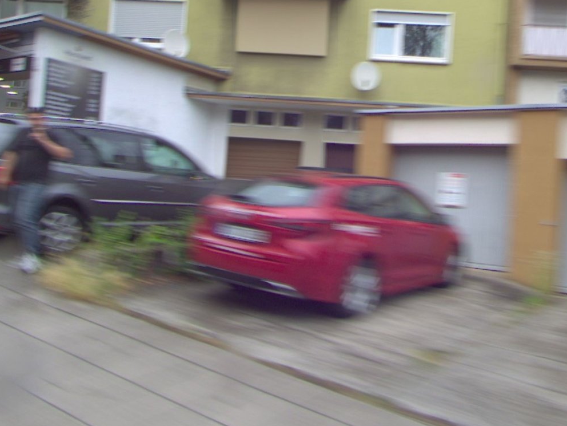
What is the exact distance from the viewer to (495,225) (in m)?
9.60

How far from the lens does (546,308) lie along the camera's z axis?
721 centimetres

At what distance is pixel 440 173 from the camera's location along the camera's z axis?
10243mm

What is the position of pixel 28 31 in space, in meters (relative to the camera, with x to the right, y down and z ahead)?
(-5.84, -4.04, 13.63)

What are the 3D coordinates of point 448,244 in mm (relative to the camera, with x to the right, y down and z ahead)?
(2251, 414, 7488)

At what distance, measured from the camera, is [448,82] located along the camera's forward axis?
16.0 metres

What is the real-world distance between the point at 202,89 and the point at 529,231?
10.9 metres

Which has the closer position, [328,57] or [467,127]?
[467,127]

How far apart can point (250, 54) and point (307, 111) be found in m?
2.41

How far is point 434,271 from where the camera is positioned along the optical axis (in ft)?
24.0

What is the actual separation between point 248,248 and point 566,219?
6003 millimetres

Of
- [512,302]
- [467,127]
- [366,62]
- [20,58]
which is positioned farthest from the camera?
[366,62]

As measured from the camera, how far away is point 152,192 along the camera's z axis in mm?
8192

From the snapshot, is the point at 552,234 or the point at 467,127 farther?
the point at 467,127

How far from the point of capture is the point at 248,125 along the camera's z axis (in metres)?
17.1

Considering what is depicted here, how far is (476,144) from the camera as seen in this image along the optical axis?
32.2ft

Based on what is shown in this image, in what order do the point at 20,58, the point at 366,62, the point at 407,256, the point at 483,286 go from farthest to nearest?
the point at 366,62 > the point at 20,58 > the point at 483,286 > the point at 407,256

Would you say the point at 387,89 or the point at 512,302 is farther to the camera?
the point at 387,89

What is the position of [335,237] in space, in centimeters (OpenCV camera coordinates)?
(50, 22, 540)

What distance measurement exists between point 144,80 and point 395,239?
10985 mm

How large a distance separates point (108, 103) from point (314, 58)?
5963 mm

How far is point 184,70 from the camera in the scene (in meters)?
16.3

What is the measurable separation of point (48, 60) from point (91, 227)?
7157 millimetres
